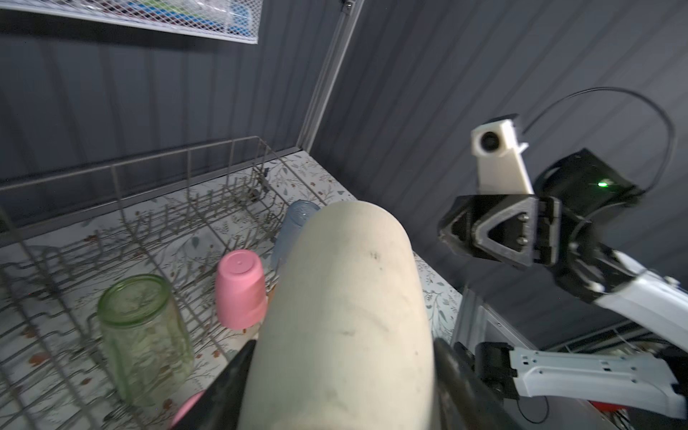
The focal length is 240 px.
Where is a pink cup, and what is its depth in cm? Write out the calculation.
Pixel: (240, 281)
Opposite edges: (236, 250), (243, 328)
Span in the image = √((243 − 236)² + (328 − 250)²) = 78 px
Real span ≈ 12.0 cm
Depth = focal length × real span / span in the image = 240 × 12.0 / 78 = 36.9 cm
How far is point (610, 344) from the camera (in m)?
0.598
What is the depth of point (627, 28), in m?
0.426
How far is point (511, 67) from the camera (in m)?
0.528
